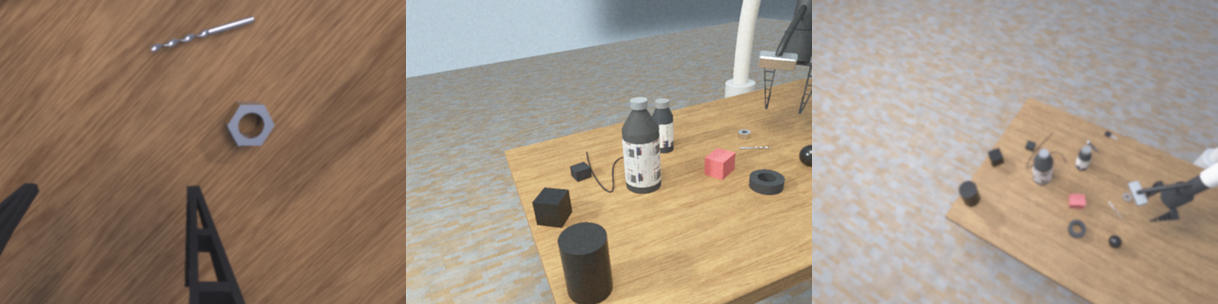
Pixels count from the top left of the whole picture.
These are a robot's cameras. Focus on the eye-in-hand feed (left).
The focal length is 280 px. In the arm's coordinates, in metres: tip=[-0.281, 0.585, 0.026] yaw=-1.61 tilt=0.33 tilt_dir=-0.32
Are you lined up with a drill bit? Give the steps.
Drill bit: pixel (205, 32)
Spot straight below the gripper: (130, 141)
Error right in the picture: about 0.045 m
Error up in the picture: about 0.069 m
Picture right, in the arm's axes = (cos(yaw), sin(yaw)) = (cos(-1.61), sin(-1.61)) = (-0.039, -0.999)
Picture up, in the arm's axes = (-sin(yaw), cos(yaw)) = (0.999, -0.039)
Move = error right * picture right + error up * picture up = 0.045 * (-0.039, -0.999) + 0.069 * (0.999, -0.039) = (0.067, -0.048) m
Target = tip + move = (-0.281, 0.585) + (0.067, -0.048) = (-0.214, 0.537) m
Distance to move = sqrt(0.067^2 + (-0.048)^2) = 0.082 m
Lined up (within 0.02 m)? 0.082 >= 0.02, so no
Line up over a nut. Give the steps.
Nut: pixel (257, 131)
Spot straight below the gripper: (130, 141)
Error right in the picture: about 0.081 m
Error up in the picture: about 0.009 m
Picture right, in the arm's axes = (cos(yaw), sin(yaw)) = (cos(-1.61), sin(-1.61)) = (-0.039, -0.999)
Picture up, in the arm's axes = (-sin(yaw), cos(yaw)) = (0.999, -0.039)
Move = error right * picture right + error up * picture up = 0.081 * (-0.039, -0.999) + 0.009 * (0.999, -0.039) = (0.006, -0.081) m
Target = tip + move = (-0.281, 0.585) + (0.006, -0.081) = (-0.275, 0.504) m
Distance to move = sqrt(0.006^2 + (-0.081)^2) = 0.081 m
Lined up to begin with (within 0.02 m)? 0.081 >= 0.02, so no
